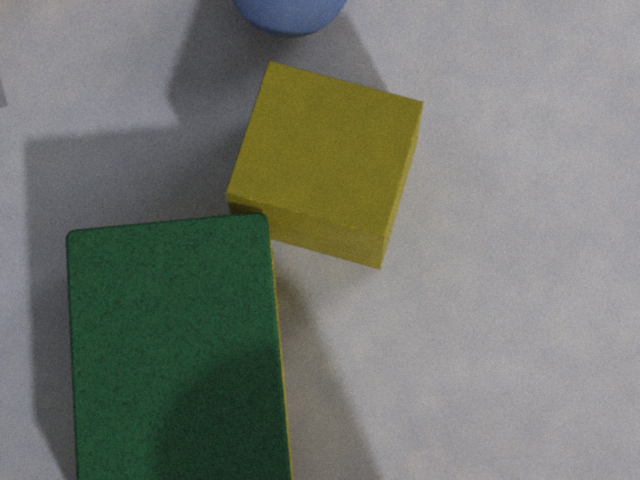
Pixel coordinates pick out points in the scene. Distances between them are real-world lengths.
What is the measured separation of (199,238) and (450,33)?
0.406ft

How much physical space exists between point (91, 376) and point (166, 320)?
28mm

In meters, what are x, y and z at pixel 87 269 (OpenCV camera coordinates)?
(-0.071, 0.009, 0.415)

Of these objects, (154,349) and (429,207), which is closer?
(154,349)

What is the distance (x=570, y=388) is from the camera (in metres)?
0.440

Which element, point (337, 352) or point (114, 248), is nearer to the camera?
point (114, 248)

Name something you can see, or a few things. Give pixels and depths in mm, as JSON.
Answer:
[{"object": "block", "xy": [325, 162], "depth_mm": 420}]

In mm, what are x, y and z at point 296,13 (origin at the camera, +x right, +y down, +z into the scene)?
(-8, -74, 445)

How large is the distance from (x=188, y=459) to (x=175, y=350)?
33 mm

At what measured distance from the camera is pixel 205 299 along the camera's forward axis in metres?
0.412

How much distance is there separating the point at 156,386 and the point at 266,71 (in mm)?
105

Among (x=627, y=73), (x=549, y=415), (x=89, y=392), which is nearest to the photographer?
(x=89, y=392)

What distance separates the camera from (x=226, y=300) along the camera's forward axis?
1.353ft

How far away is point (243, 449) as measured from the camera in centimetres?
40.0

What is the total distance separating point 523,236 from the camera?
0.454 m

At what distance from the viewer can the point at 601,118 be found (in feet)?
1.528

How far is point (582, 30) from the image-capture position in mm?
475

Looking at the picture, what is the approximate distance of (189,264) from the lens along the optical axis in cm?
41.6
